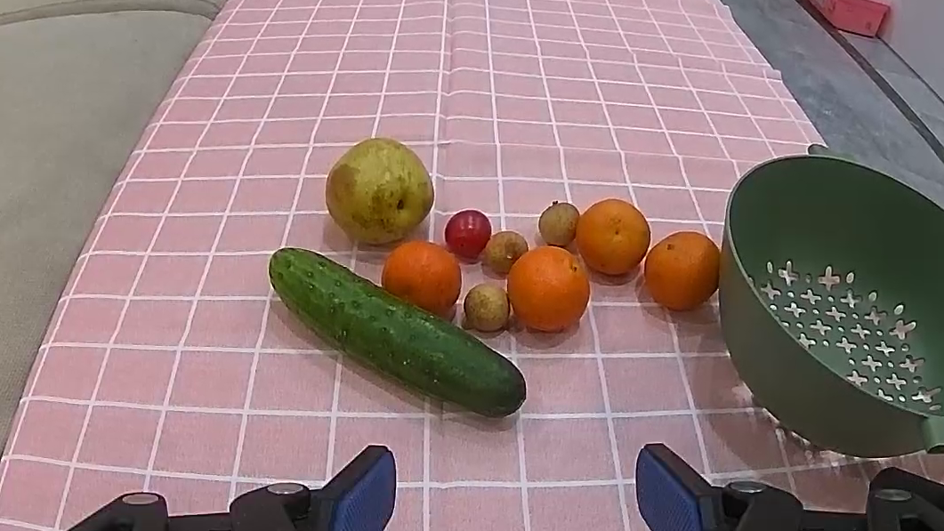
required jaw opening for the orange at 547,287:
4 cm
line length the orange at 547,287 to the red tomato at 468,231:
7 cm
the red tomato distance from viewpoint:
39 cm
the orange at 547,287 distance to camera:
34 cm
